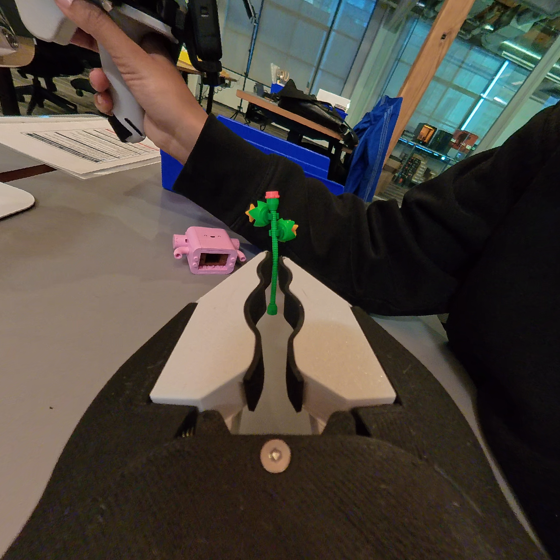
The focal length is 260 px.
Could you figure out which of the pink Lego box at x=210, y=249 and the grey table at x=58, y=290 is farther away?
The pink Lego box.
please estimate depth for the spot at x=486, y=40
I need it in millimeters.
4180 mm.
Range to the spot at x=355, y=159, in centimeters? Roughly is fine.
191 cm.
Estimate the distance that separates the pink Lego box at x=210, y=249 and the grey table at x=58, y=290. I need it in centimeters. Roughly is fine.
13 cm.
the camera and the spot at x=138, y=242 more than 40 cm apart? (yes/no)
No.
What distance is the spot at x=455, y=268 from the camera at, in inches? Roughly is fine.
12 in.
